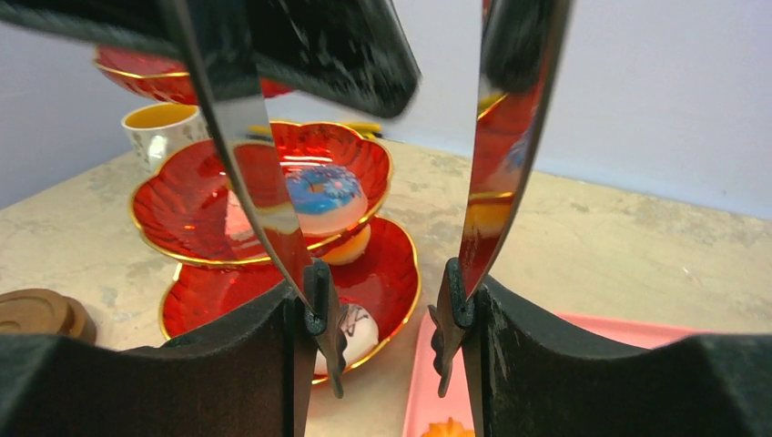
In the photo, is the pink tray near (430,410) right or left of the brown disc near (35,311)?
right
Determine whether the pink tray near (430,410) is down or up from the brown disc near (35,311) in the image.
down
